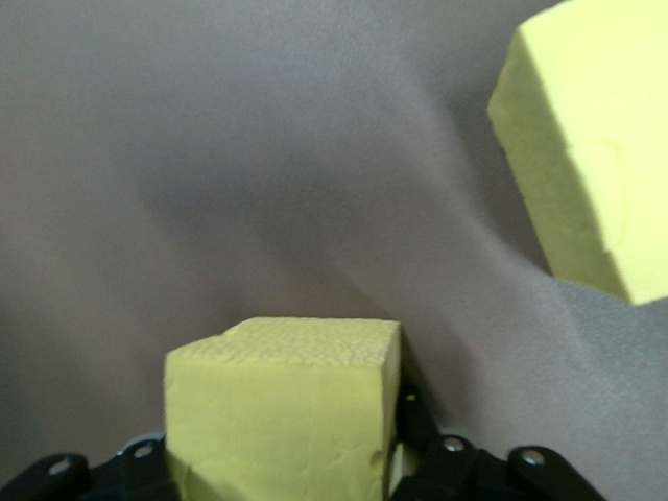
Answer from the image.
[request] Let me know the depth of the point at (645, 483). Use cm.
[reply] Its depth is about 13.1cm.
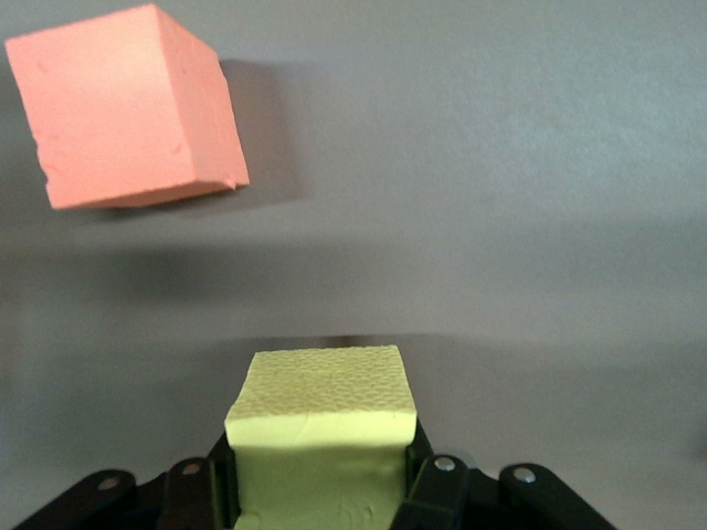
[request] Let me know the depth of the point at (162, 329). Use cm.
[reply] Its depth is about 22.7cm.
